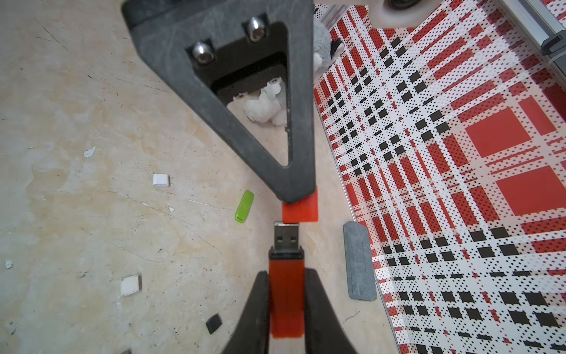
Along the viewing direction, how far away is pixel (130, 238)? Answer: 25.1 centimeters
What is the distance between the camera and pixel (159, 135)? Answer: 32.1 centimeters
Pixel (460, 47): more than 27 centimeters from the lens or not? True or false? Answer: true
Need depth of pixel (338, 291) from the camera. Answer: 43.0 centimeters
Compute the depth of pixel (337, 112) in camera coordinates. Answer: 68.0 centimeters
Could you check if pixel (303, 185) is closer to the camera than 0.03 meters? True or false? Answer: false
